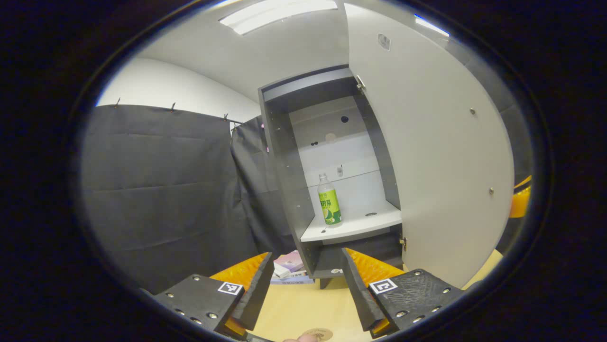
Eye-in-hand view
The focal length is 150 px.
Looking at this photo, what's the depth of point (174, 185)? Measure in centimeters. 76.2cm
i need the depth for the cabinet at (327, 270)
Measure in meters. 0.528m
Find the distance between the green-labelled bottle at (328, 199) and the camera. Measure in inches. 21.1in
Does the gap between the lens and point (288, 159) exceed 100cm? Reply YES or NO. NO
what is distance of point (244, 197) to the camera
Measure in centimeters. 123.1cm
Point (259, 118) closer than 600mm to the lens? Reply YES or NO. NO
